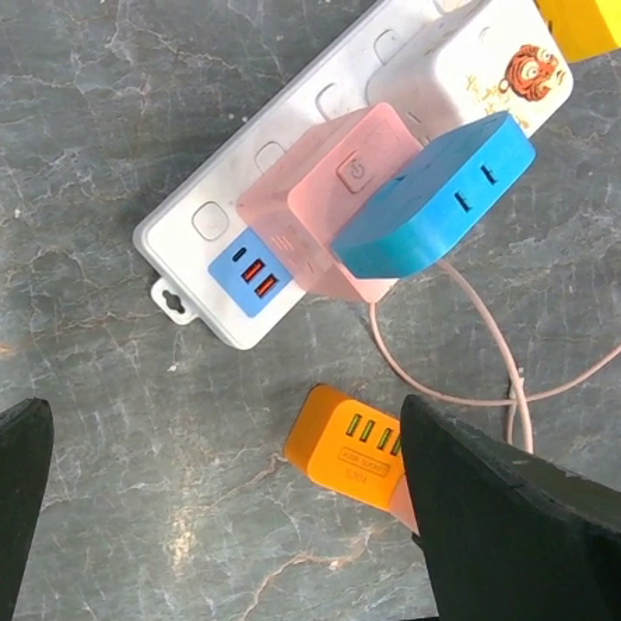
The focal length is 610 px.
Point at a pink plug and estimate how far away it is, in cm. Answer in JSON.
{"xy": [351, 153], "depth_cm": 23.2}
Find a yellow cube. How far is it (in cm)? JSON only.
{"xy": [595, 27], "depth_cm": 26.4}
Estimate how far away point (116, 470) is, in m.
0.313
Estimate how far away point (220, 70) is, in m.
0.300
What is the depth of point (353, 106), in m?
0.291
